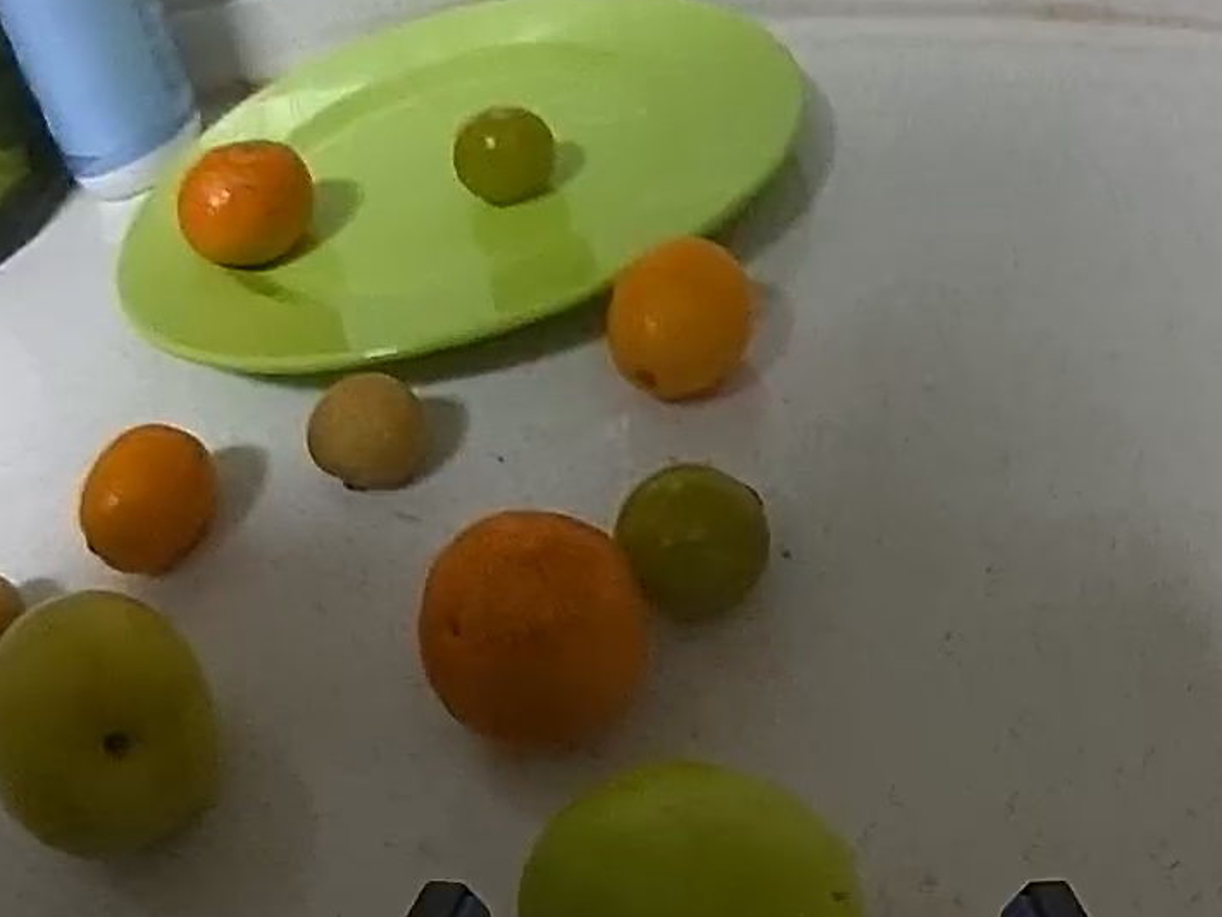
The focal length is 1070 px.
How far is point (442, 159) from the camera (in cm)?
31.5
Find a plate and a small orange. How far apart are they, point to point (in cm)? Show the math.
Plate: pixel (676, 102), depth ≈ 30.9 cm
Small orange: pixel (533, 631), depth ≈ 16.7 cm
Gap in the image plane ≈ 16.5 cm
Depth gap = 30.9 - 16.7 = 14.2 cm
Distance = √(gap in the image plane² + depth gap²) = √(16.5² + 14.2²) = 21.8 cm
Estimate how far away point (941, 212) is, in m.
0.282
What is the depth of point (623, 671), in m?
0.175
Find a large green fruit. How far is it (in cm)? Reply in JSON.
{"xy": [686, 904], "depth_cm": 12.5}
